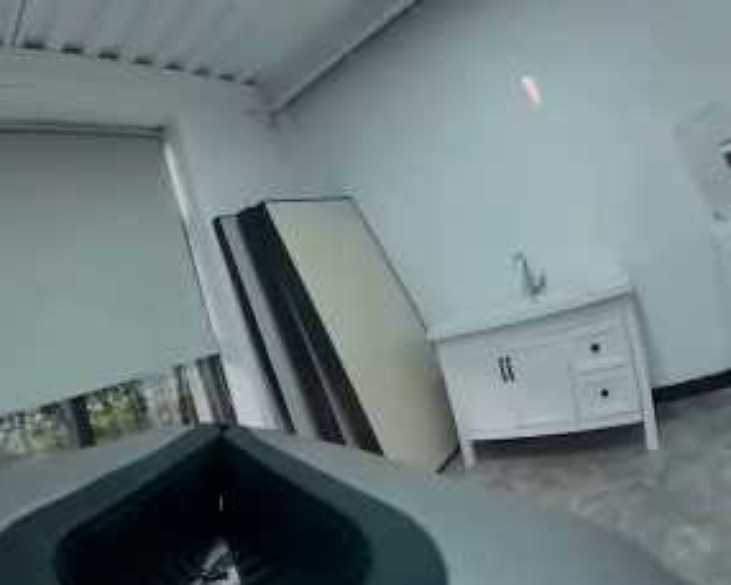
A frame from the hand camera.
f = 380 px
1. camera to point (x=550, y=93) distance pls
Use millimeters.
About 2126 millimeters
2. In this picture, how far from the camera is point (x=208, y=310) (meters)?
About 2.376 meters
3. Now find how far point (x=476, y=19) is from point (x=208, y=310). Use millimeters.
About 2587 millimeters
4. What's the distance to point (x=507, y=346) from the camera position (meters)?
About 2.106 meters
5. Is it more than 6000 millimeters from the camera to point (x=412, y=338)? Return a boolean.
False
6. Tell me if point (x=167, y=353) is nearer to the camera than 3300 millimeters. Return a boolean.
True
